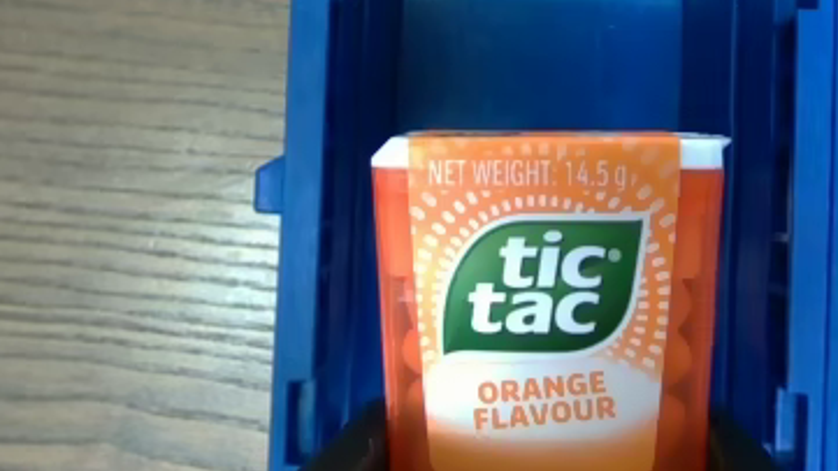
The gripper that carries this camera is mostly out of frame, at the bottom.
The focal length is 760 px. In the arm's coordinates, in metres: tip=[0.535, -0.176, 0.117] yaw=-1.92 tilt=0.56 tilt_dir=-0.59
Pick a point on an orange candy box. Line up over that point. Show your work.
Orange candy box: pixel (548, 358)
Spot straight below the gripper: (533, 449)
Gap right in the image ~ -0.001 m
Gap up in the image ~ 0.015 m
Image right, in the arm's axes = (cos(yaw), sin(yaw)) = (cos(-1.92), sin(-1.92)) = (-0.342, -0.940)
Image up, in the arm's axes = (-sin(yaw), cos(yaw)) = (0.940, -0.342)
Move = gap right * image right + gap up * image up = -0.001 * (-0.342, -0.940) + 0.015 * (0.940, -0.342) = (0.014, -0.004) m
New position = tip + move = (0.535, -0.176) + (0.014, -0.004) = (0.549, -0.180) m
Length of the move = sqrt(0.014**2 + (-0.004)**2) = 0.015 m
Already lined up (within 0.02 m)? 0.015 < 0.02, so yes
